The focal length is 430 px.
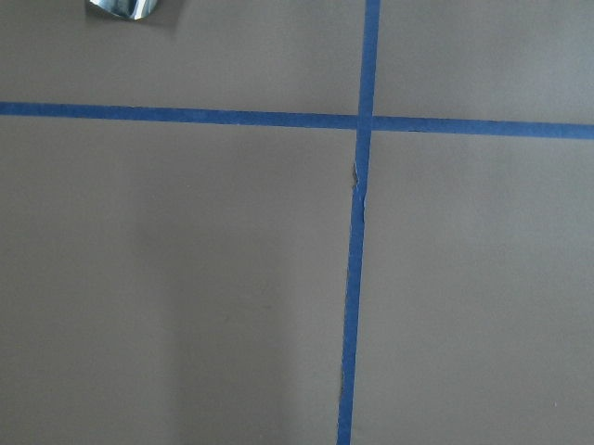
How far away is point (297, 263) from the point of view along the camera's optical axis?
318 millimetres

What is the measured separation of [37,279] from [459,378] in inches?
12.99

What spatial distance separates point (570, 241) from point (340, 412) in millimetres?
208

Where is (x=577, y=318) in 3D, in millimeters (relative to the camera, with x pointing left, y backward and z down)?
(-201, -307, 70)

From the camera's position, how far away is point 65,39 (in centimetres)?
32.0

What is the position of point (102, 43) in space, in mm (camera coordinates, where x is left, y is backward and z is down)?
(145, -318, -132)

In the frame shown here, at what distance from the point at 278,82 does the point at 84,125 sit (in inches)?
5.90

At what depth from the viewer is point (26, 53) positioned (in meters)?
0.322

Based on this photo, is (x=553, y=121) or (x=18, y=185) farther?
(x=18, y=185)

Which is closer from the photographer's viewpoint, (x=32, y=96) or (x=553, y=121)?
(x=553, y=121)

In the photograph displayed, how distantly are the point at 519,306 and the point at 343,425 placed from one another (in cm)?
15.7

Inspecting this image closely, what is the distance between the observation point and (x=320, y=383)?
0.323 m

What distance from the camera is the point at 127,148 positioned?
322 mm

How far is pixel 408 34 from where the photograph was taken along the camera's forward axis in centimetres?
30.3

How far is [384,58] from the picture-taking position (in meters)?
0.305

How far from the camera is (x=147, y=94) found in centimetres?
31.8

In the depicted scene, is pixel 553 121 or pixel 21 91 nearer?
pixel 553 121

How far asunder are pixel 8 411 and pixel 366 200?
329 millimetres

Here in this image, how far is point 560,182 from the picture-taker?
302mm

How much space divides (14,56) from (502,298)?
1.329ft

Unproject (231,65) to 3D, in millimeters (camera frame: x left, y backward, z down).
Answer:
(48, -312, -114)
